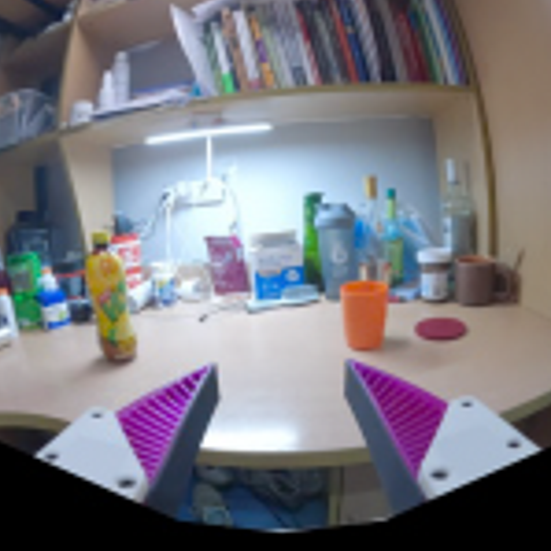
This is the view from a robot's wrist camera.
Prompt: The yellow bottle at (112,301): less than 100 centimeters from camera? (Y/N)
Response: Y

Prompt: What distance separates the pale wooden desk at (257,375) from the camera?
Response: 43.4 centimeters

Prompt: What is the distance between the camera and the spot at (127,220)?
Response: 83.7 centimeters

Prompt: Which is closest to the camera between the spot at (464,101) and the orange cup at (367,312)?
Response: the orange cup at (367,312)

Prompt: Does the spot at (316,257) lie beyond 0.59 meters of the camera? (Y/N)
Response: Y

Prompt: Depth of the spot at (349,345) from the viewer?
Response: 50.0 centimeters

